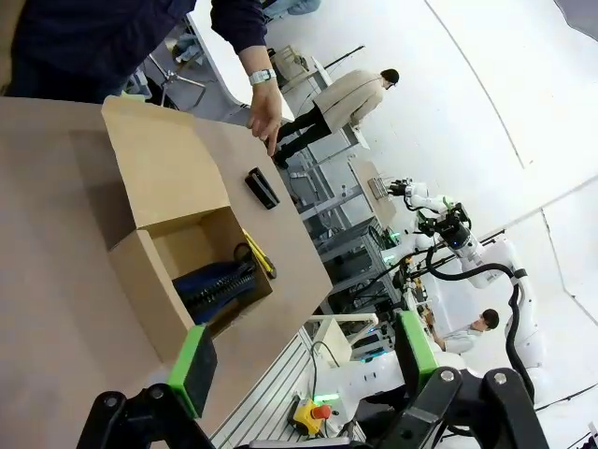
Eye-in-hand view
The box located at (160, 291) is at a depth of 0.41 m.
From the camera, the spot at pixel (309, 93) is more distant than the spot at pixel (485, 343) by 0.70 m.
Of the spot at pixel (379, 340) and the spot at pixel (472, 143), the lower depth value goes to the spot at pixel (379, 340).
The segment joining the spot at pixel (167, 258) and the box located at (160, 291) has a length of 0.14 m.
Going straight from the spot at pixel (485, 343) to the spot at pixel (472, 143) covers 2.31 m.
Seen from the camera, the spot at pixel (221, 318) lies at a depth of 0.52 m.
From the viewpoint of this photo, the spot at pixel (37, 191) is 0.36 m away.
